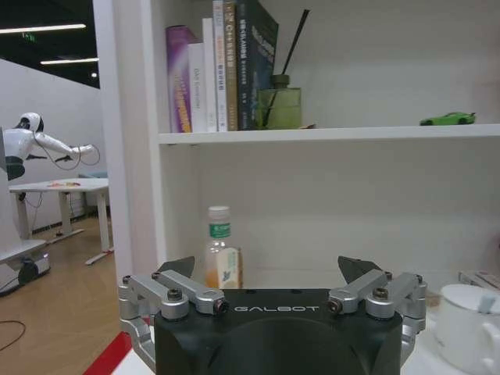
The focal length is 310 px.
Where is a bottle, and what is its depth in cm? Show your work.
Location: (219, 226)
Opposite edges: (206, 246), (226, 247)
Size in the image = √((226 − 206)² + (247 − 246)²) = 20 px
Real size ≈ 3.9 cm
Distance from the camera = focal length × real size ÷ size in the image = 310 × 3.9 ÷ 20 = 60.5 cm
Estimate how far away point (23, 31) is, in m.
6.026
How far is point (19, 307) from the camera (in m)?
2.181
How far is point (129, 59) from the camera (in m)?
0.793
